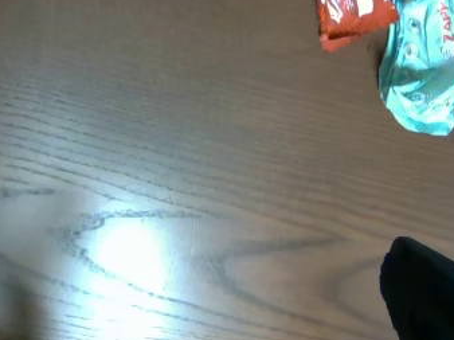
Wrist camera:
[INFO] the teal packet lateral displacement from the gripper axis (centimeters): right by 16.5
[INFO] sensor-to-teal packet distance (centimeters): 28.3
